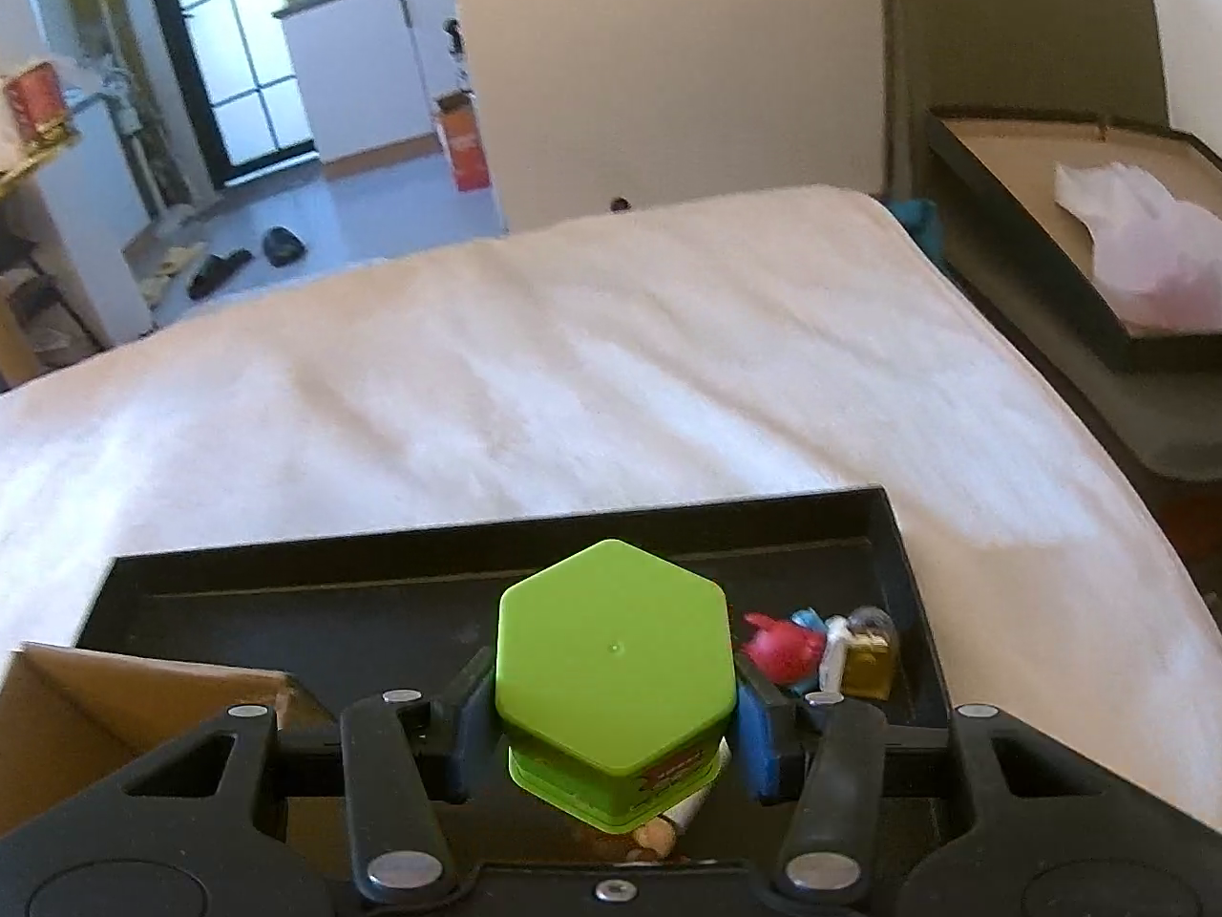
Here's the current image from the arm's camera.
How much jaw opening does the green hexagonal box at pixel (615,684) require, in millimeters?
40 millimeters
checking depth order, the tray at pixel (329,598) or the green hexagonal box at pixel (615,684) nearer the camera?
the green hexagonal box
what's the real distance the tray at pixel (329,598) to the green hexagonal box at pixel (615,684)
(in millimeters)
262 millimeters
